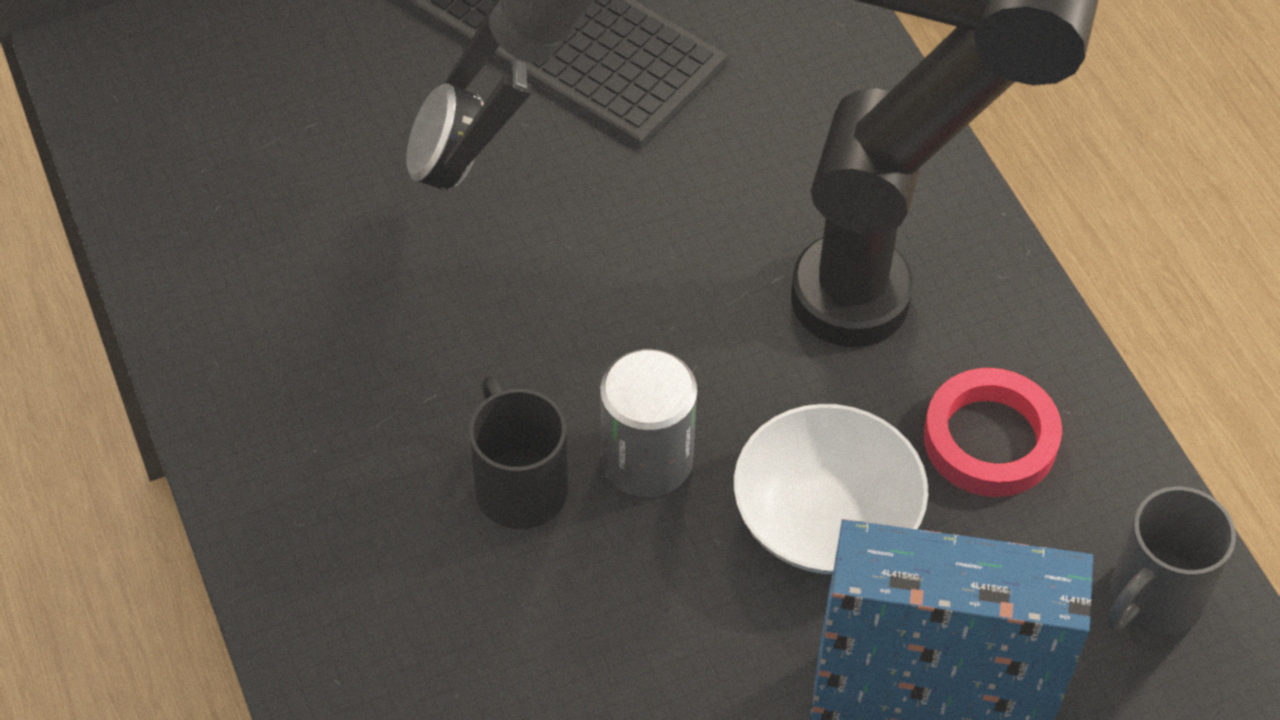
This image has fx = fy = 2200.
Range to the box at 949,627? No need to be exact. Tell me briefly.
1.5 m or so.

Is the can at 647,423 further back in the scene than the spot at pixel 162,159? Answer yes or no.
no

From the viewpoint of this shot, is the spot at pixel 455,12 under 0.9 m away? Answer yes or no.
no

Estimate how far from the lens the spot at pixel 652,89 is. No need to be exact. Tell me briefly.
Around 2.0 m.

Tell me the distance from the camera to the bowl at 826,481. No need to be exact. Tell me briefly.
Depth: 1.8 m.

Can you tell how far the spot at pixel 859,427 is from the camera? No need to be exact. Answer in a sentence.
It's 1.8 m away.

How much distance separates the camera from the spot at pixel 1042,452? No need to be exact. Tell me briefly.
Approximately 1.8 m.

